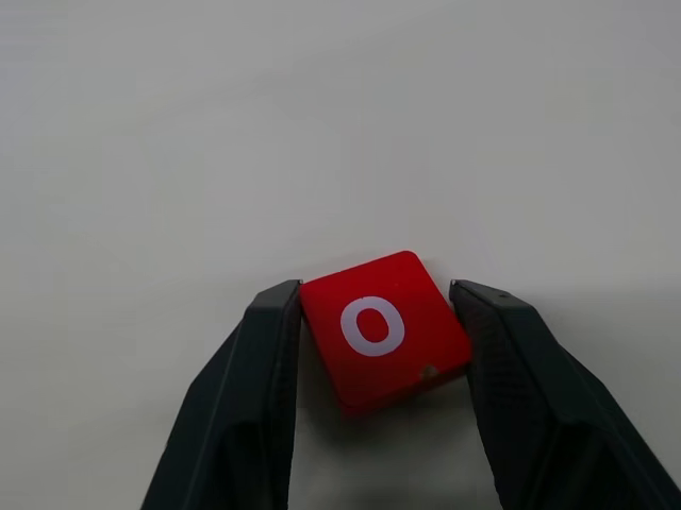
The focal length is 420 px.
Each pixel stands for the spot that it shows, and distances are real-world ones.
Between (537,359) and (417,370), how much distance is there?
1.10 inches

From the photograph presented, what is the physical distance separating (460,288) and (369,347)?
2.6 centimetres

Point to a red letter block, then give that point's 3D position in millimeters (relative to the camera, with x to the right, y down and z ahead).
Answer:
(384, 329), at (11, 17, 93)

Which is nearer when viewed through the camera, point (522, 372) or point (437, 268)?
point (522, 372)

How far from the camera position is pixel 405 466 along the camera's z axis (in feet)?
0.29

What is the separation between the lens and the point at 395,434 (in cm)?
9.3

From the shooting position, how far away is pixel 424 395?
0.321ft

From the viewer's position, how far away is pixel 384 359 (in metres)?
0.09

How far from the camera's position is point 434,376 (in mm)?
88

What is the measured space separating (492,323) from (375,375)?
2.7 cm

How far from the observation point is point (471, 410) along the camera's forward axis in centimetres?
9.5

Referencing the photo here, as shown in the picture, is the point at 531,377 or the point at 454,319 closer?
the point at 531,377

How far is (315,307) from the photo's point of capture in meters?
0.10

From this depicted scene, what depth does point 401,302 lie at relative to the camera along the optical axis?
0.319 feet

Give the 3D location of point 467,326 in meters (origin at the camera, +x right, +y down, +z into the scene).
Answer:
(0.029, 0.016, 0.092)

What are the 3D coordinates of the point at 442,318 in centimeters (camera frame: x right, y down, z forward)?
(2.4, 1.4, 9.5)

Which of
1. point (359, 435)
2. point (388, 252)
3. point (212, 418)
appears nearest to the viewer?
point (212, 418)
